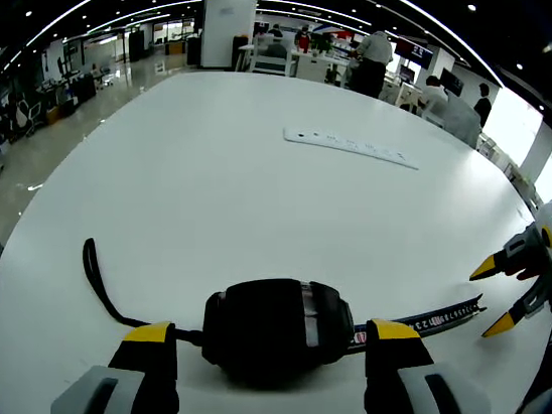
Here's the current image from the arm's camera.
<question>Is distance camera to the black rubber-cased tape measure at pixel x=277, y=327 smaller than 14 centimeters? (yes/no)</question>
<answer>Yes.</answer>
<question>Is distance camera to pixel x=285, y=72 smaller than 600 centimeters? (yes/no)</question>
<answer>Yes.</answer>
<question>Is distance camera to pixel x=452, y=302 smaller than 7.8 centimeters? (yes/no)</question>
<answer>No.</answer>
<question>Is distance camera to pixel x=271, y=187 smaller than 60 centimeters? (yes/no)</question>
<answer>Yes.</answer>
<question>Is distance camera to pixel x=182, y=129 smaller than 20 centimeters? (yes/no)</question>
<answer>No.</answer>
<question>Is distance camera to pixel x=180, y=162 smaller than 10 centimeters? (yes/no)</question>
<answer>No.</answer>
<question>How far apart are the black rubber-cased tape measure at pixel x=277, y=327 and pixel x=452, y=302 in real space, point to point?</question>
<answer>25.8 centimeters.</answer>
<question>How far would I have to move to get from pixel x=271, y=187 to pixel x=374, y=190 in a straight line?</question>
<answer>15.9 centimeters.</answer>
